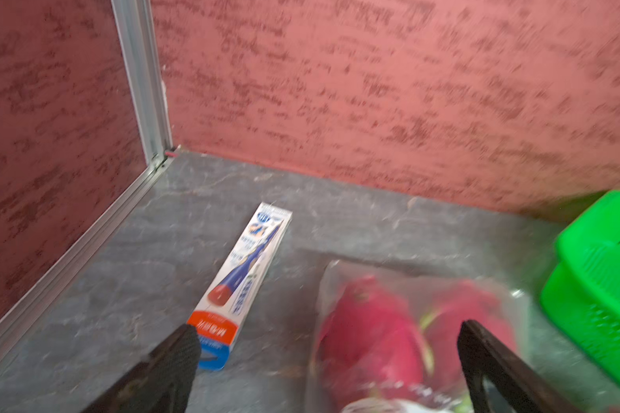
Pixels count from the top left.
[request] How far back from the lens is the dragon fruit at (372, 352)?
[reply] It's 194 millimetres away.
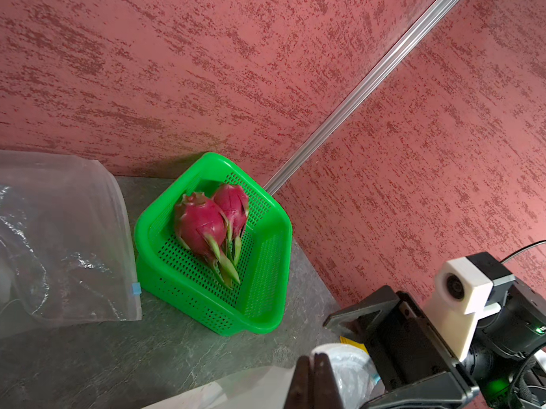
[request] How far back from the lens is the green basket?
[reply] It's 352 millimetres away.
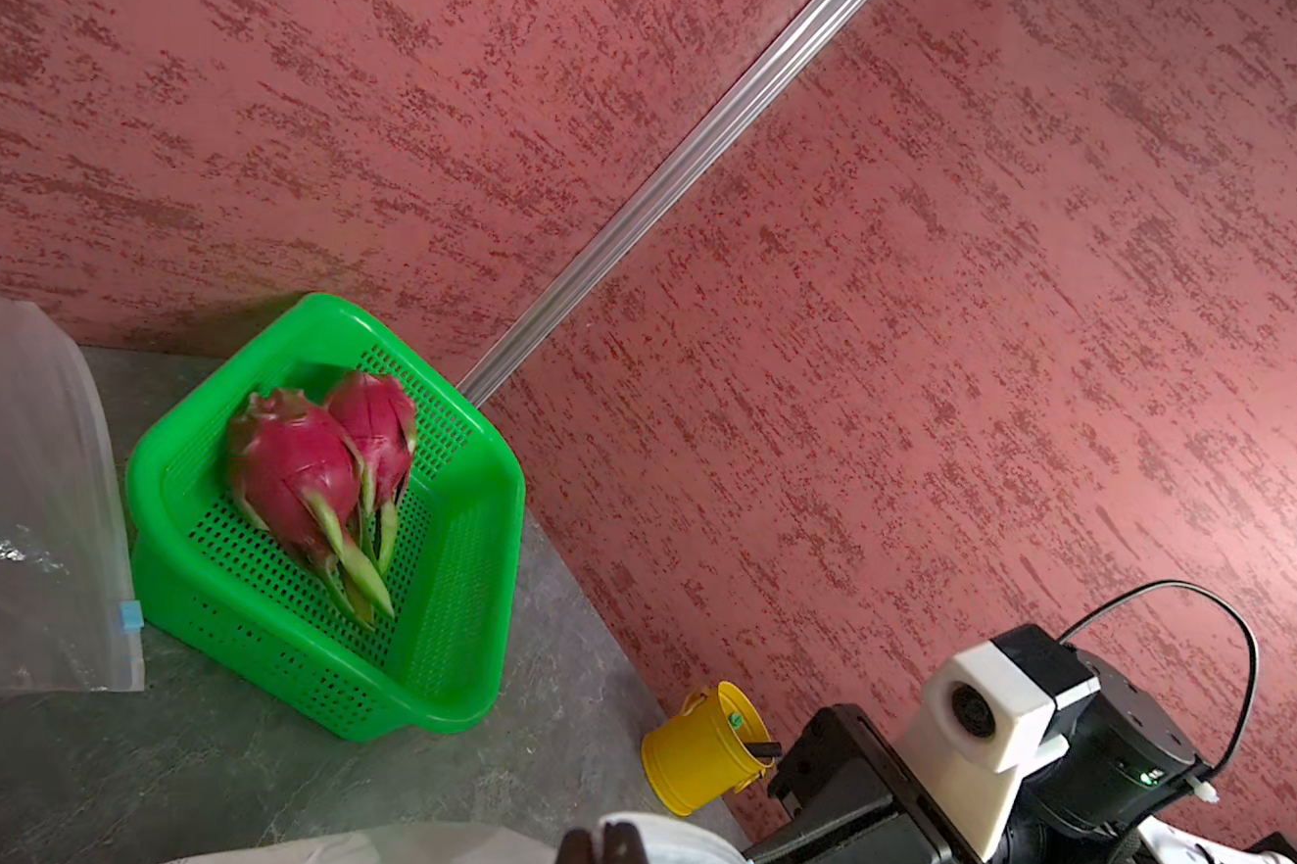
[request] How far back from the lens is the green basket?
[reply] It's 355 millimetres away.
